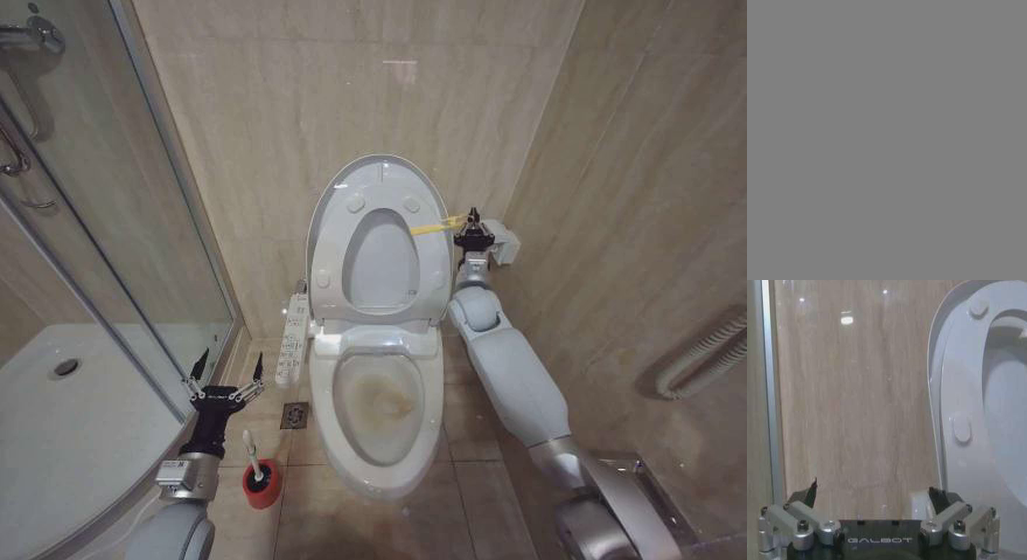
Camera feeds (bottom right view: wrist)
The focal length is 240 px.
How big is the depth gap between the point at x=914, y=417 and the point at x=753, y=402?
1) 283 millimetres 2) 156 millimetres
2
distance from camera to the lid at pixel x=1021, y=424?
1) 529 millimetres 2) 2065 millimetres 3) 1046 millimetres
1
What's the range from the camera to the point at x=842, y=293?
1) 1068 millimetres 2) 756 millimetres
2
Which is closest to the camera between the point at x=922, y=330 and the point at x=1019, y=350?
1) the point at x=1019, y=350 2) the point at x=922, y=330
1
Is the point at x=803, y=551 or the point at x=795, y=422 the nearer one?
1) the point at x=803, y=551 2) the point at x=795, y=422
1
Please give distance of the point at x=803, y=551 from the lid at pixel x=1021, y=424.
1) 530 millimetres 2) 345 millimetres 3) 224 millimetres 4) 146 millimetres
1
What is the Euclidean distance between the point at x=753, y=402 and the point at x=795, y=422?
1) 134 millimetres 2) 339 millimetres 3) 213 millimetres 4) 539 millimetres
1
